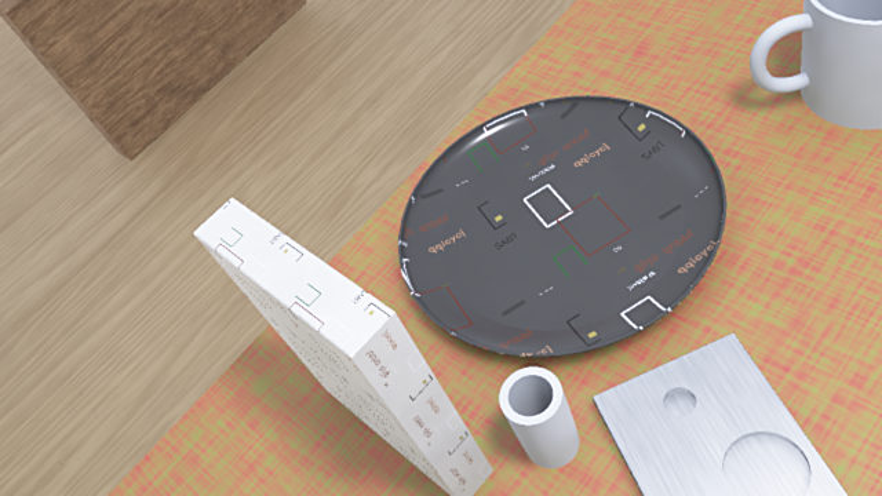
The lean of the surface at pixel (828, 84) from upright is 0 degrees.
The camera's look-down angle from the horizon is 49 degrees.
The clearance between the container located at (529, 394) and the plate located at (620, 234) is 1.2 in.
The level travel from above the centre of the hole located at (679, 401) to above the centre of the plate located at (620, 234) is 6.1 in.
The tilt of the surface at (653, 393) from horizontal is 0 degrees.
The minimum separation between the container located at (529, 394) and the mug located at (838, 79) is 9.9 in.
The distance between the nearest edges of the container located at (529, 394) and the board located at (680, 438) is 0.6 in.
